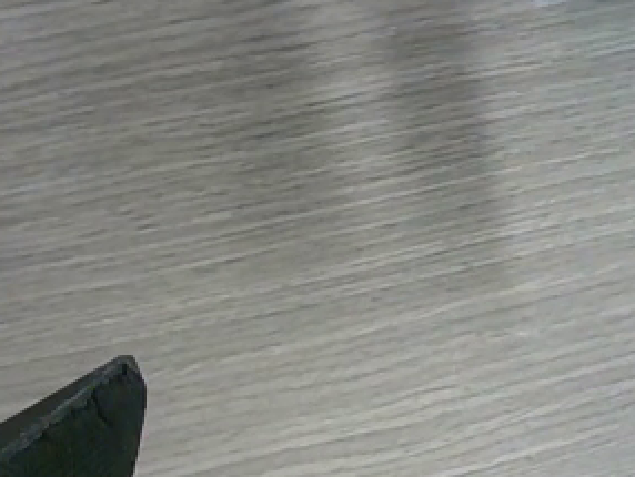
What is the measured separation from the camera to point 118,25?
23.4 centimetres

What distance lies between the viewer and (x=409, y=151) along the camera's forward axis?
0.786 feet

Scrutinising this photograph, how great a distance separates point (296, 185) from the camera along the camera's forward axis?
0.241 meters

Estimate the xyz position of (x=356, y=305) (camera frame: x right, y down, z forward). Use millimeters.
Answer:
(11, 19, 248)

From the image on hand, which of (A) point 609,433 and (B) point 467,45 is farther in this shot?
(A) point 609,433

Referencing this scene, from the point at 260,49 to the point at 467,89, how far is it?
0.056 meters

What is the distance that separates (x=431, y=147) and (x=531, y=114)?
29 mm

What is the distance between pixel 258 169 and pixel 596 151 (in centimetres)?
9.4

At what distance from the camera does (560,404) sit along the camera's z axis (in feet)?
0.832

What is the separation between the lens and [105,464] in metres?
0.135

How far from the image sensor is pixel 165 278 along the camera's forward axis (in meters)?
0.246

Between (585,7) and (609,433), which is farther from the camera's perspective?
(609,433)

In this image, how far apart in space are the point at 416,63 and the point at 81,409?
143mm

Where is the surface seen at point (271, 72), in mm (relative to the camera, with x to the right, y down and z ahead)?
(-11, -44, 236)

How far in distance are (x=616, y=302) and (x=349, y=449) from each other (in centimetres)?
9.0

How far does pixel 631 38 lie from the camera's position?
23.4 cm

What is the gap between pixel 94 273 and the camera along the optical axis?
0.246m

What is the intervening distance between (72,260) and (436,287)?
10.0 cm

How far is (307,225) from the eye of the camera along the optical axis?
24.4 centimetres

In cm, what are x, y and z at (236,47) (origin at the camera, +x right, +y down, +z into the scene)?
(-2.0, -5.0, 23.4)
